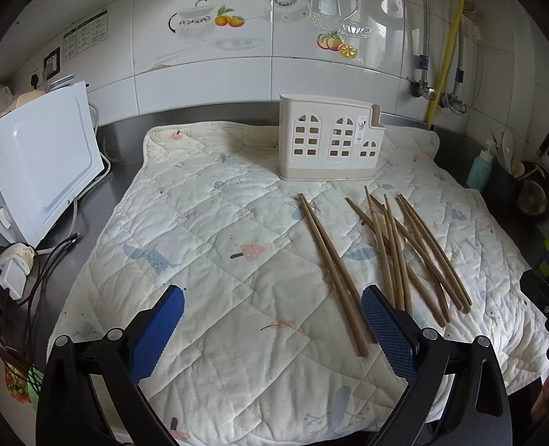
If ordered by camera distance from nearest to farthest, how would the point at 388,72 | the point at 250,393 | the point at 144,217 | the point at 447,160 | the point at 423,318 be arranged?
the point at 250,393
the point at 423,318
the point at 144,217
the point at 388,72
the point at 447,160

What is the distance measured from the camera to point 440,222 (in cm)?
30.0

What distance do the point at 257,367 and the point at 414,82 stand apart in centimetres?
67.4

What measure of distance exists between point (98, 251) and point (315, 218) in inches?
11.99

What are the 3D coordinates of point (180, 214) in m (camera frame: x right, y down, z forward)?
(-0.135, -0.013, 0.300)

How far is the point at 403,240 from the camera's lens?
0.268 meters

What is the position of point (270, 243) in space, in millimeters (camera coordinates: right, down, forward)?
(-4, 24, 260)

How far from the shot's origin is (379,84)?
431 mm

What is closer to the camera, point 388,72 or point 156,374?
point 156,374

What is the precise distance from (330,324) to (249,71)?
0.496m

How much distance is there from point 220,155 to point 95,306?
38.6 cm

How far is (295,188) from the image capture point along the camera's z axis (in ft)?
1.174

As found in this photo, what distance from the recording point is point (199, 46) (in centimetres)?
35.2

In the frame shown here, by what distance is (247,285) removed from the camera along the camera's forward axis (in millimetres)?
214

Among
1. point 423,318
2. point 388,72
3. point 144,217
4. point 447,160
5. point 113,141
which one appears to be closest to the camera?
point 423,318

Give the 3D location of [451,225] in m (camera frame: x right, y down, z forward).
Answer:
(0.309, 0.004, 0.294)

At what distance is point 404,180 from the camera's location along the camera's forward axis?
0.410 metres

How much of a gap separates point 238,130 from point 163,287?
37.4 centimetres

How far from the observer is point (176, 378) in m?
0.134

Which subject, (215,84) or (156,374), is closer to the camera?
(156,374)

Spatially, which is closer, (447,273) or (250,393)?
(250,393)

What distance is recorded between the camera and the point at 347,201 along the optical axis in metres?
0.334

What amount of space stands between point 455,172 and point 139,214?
2.740 ft
